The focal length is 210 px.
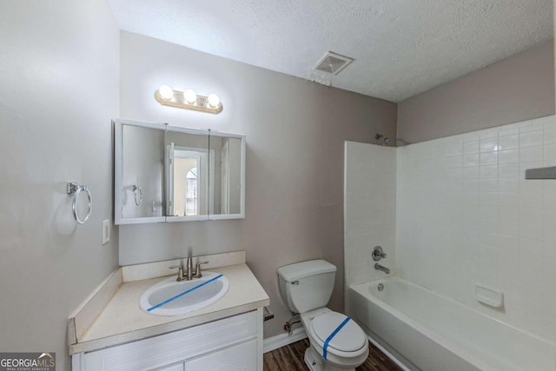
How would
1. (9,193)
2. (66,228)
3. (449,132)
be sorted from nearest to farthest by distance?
(9,193), (66,228), (449,132)

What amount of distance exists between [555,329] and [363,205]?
1.39m

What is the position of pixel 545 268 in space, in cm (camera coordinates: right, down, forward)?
(178, 55, 137)

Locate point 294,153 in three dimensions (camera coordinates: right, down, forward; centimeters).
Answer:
(15, -29, 186)

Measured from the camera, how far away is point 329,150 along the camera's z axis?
2.01 meters

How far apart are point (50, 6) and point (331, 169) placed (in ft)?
6.24

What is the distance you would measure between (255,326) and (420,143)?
2.25 metres

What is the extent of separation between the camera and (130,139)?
51.1 inches

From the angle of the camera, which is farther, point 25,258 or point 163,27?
point 163,27

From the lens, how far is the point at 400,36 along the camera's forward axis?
1.37m

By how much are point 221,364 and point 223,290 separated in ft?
1.12

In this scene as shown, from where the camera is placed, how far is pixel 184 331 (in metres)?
0.99

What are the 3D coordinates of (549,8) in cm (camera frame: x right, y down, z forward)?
(149, -97, 113)

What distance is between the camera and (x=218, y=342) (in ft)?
3.48

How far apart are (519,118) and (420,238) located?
1.23 metres

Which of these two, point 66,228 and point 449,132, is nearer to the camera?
point 66,228

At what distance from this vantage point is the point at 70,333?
80cm

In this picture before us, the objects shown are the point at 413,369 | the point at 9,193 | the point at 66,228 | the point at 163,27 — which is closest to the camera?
the point at 9,193

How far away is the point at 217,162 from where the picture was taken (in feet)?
5.05

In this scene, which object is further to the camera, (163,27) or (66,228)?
(163,27)

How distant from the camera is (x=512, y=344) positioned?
1462 mm

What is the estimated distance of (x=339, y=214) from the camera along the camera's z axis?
6.70ft

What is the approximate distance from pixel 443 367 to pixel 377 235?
1085 millimetres
